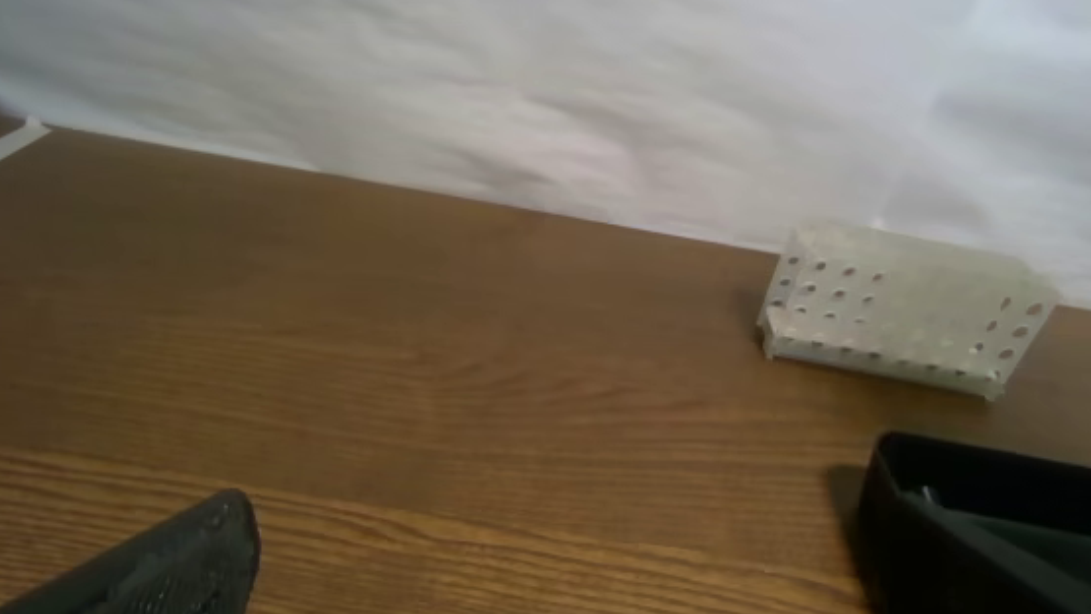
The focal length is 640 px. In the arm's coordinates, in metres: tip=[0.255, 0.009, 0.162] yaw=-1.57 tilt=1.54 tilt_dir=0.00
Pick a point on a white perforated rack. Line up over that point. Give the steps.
White perforated rack: pixel (897, 306)
Going straight down, the gripper lands: below the picture
Offset right in the picture ≈ 0.241 m
Offset up in the picture ≈ 0.349 m
Picture right, in the arm's axes = (cos(yaw), sin(yaw)) = (cos(-1.57), sin(-1.57)) = (0.001, -1.000)
Picture up, in the arm's axes = (-sin(yaw), cos(yaw)) = (1.000, 0.001)
Move = offset right × picture right + offset up × picture up = 0.241 × (0.001, -1.000) + 0.349 × (1.000, 0.001) = (0.349, -0.241) m
New position = tip + move = (0.255, 0.009) + (0.349, -0.241) = (0.604, -0.232) m
Length of the move = √(0.349² + (-0.241)²) = 0.424 m
Lined up to begin with (within 0.02 m)? 0.424 ≥ 0.02, so no
